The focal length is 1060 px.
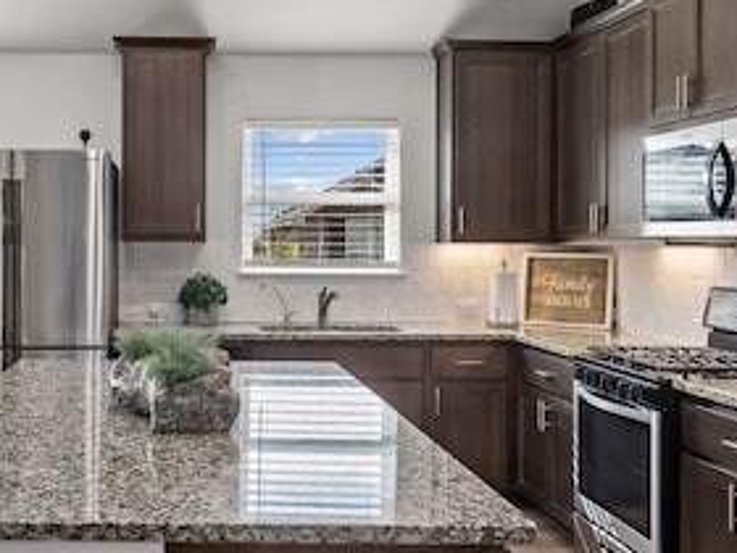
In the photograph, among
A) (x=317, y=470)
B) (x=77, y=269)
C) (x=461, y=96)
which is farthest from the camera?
(x=461, y=96)

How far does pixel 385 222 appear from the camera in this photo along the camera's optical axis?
6033mm

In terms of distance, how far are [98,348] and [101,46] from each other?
5.79ft

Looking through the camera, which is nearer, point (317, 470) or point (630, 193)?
point (317, 470)

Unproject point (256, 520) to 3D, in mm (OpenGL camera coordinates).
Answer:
(-178, -383, -1664)

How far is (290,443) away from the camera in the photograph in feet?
7.66

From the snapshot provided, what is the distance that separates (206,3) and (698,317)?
2748 millimetres

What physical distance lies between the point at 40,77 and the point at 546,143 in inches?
107

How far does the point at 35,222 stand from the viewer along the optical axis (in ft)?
15.4

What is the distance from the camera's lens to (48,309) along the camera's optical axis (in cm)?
473

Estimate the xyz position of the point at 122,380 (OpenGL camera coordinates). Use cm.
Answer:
(-65, -28, -275)

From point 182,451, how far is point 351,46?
3971 millimetres

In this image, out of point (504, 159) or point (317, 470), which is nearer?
point (317, 470)

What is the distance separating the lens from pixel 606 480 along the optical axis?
4159 millimetres

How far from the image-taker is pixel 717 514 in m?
3.53

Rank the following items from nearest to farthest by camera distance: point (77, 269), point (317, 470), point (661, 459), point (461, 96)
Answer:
point (317, 470) < point (661, 459) < point (77, 269) < point (461, 96)

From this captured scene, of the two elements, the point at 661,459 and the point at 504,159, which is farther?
the point at 504,159

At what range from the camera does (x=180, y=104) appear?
5425 mm

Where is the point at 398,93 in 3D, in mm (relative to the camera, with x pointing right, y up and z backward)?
(154, 1021, -5986)

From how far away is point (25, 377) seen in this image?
10.9 ft

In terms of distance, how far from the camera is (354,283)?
235 inches

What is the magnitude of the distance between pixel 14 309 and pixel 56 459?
112 inches

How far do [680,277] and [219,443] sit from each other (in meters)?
3.29
